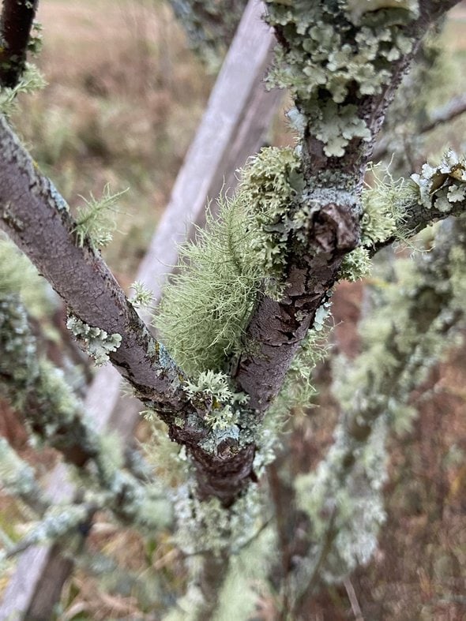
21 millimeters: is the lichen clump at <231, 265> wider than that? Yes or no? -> yes
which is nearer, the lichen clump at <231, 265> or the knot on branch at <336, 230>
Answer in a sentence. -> The lichen clump at <231, 265> and the knot on branch at <336, 230> differ in depth, and the closer of them is the knot on branch.
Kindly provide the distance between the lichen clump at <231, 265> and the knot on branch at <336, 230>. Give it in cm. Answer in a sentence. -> The segment joining the lichen clump at <231, 265> and the knot on branch at <336, 230> has a length of 6.2 centimeters.
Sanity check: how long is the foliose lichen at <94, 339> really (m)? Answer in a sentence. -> At full length, the foliose lichen at <94, 339> measures close to 0.018 meters.
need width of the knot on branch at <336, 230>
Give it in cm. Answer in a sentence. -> The span of the knot on branch at <336, 230> from edge to edge is 1.4 centimeters.
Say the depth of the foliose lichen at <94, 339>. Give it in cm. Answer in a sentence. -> Measured from the camera, the foliose lichen at <94, 339> is 20.5 centimeters away.
